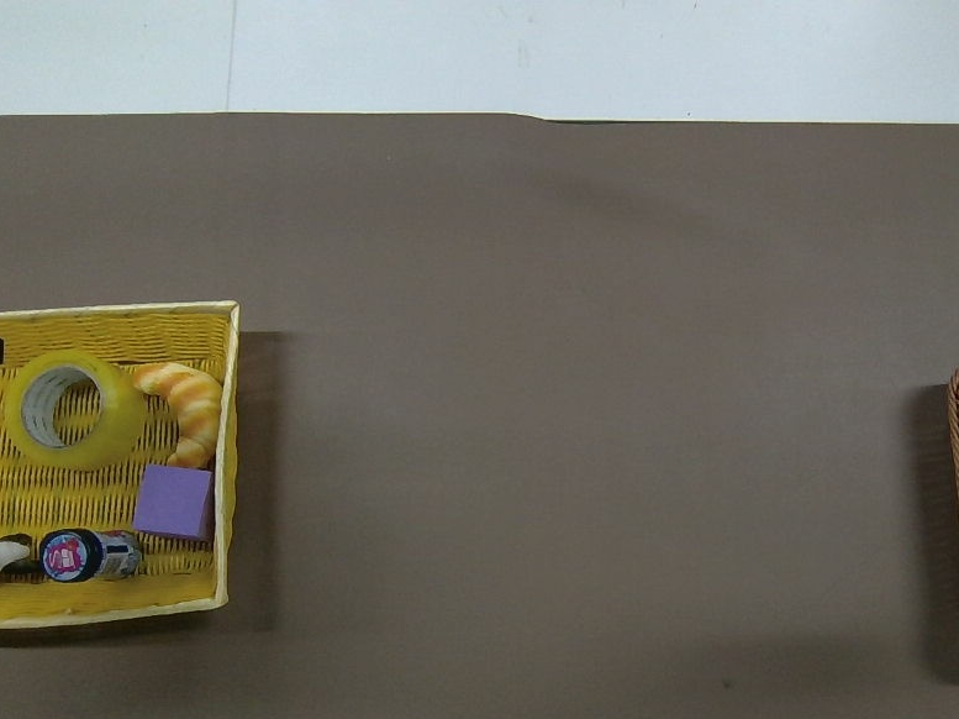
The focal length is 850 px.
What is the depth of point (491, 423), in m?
0.89
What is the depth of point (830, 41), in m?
0.96
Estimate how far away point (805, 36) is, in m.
0.96
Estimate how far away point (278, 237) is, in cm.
90.7
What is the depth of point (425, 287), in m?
0.90
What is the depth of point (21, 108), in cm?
92.8
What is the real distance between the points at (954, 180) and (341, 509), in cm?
74.7
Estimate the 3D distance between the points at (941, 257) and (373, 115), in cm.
63.7
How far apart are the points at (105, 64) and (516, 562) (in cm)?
71.8
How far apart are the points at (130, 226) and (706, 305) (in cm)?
62.5
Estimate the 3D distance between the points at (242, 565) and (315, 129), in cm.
47.5
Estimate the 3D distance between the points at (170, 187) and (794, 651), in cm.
82.6
